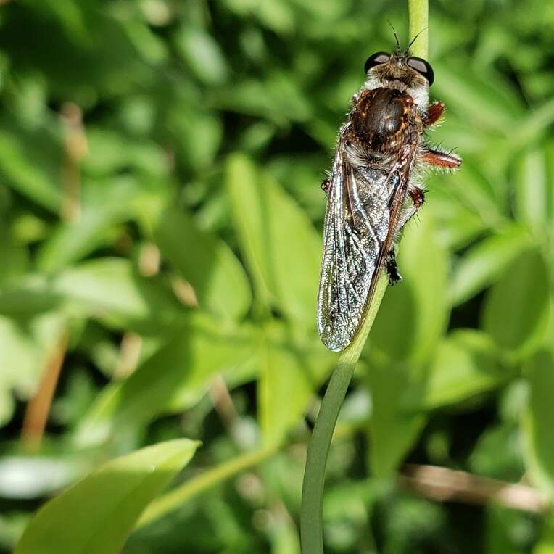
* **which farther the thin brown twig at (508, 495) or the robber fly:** the thin brown twig
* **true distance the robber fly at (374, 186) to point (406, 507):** 12.2 centimeters
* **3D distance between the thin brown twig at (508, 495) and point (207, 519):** 4.5 centimeters
